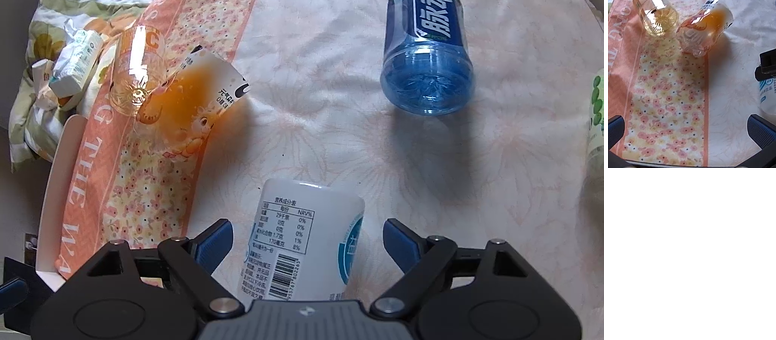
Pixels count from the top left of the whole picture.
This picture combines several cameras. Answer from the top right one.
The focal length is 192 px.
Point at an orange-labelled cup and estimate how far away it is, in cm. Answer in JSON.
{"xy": [705, 28], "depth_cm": 26.2}
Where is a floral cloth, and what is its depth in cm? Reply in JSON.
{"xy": [664, 100], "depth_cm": 26.8}
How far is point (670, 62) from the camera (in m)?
0.299
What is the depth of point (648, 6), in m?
0.297
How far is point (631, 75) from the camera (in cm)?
28.5
